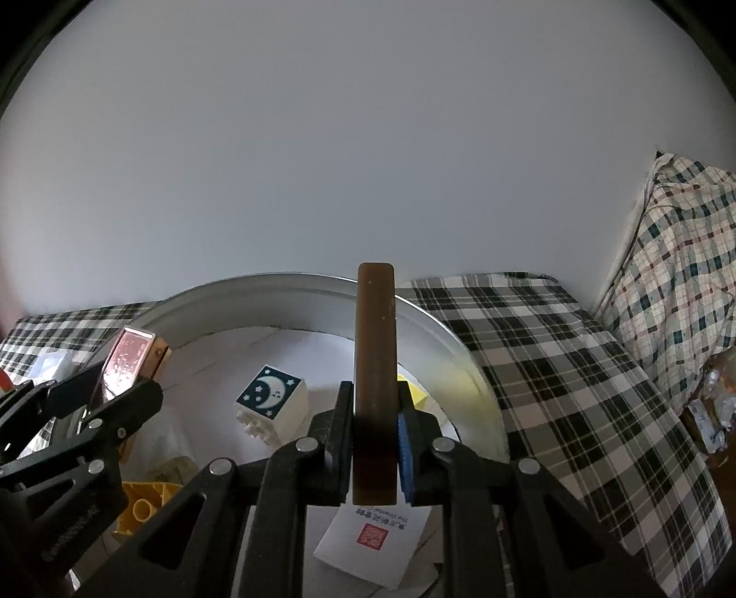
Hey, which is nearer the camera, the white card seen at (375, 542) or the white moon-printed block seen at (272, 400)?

The white card is closer.

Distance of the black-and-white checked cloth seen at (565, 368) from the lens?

About 22.5 cm from the camera.

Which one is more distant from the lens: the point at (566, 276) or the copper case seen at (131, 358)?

My answer is the point at (566, 276).

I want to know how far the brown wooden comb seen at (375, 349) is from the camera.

Its depth is about 10.1 cm.

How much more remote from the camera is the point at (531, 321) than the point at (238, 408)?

13.9 cm more distance.

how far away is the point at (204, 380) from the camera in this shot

It's about 19.9 cm away.

